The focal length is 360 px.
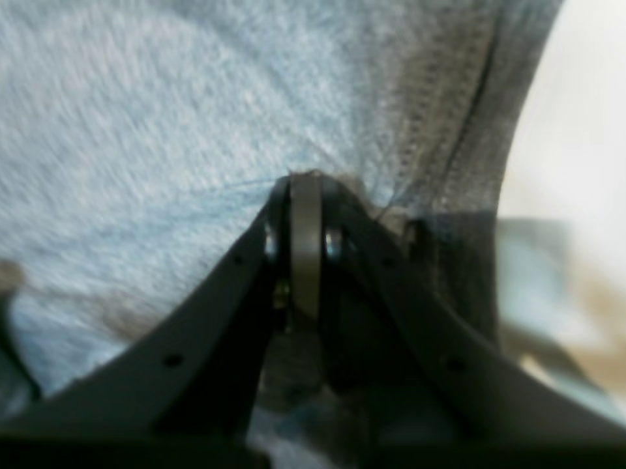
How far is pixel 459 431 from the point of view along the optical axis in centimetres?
5.0

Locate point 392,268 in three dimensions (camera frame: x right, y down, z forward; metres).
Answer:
(0.018, 0.008, 0.082)

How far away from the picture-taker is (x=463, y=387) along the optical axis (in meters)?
0.054

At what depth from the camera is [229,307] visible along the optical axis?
0.232ft

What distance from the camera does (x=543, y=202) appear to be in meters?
0.108

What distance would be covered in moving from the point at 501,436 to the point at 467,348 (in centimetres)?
1.7

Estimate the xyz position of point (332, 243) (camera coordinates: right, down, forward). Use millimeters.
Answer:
(5, 2, 93)

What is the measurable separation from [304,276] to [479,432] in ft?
0.177

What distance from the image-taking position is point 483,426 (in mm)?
47

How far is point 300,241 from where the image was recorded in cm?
9.1

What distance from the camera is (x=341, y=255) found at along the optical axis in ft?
0.304

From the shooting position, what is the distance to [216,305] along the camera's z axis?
0.071 m

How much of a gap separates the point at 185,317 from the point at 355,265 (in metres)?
0.041

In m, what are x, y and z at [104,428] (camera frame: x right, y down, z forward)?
(-0.027, 0.025, 0.046)

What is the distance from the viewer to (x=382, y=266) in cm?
8.2
